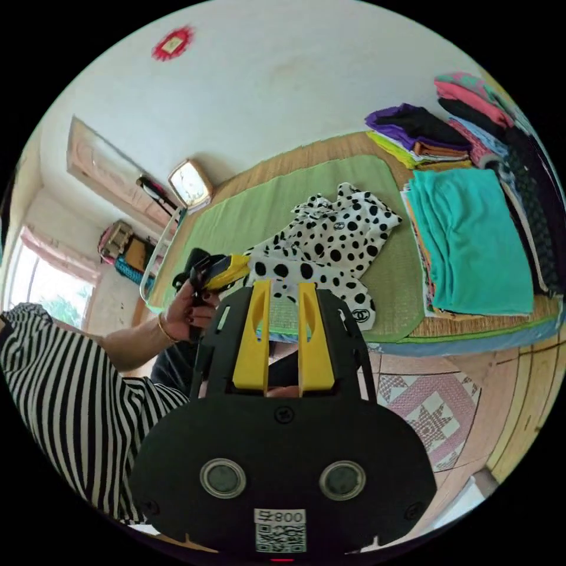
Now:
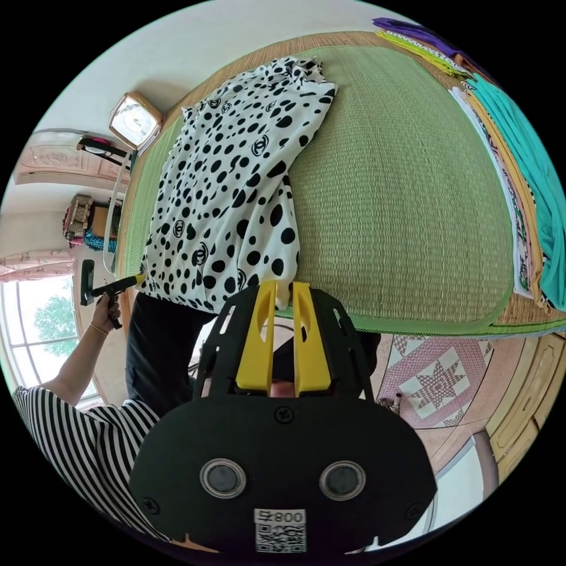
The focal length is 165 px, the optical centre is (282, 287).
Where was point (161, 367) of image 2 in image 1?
[189, 372]
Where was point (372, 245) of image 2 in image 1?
hidden
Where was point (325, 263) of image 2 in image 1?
hidden
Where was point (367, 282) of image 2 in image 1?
hidden
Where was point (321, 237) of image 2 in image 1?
hidden
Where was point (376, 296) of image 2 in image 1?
hidden
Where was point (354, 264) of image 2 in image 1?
hidden
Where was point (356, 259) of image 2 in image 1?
hidden
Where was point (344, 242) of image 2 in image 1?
hidden
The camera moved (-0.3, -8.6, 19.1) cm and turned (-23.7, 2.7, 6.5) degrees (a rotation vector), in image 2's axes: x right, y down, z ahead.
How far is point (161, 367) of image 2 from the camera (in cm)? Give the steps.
Same point in image 1: (189, 372)
Lens distortion: too large to triangulate
Depth by eye ≈ 31.0 cm
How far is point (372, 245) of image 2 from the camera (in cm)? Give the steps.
Same point in image 1: hidden, so can't triangulate
Depth by eye ≈ 14.5 cm
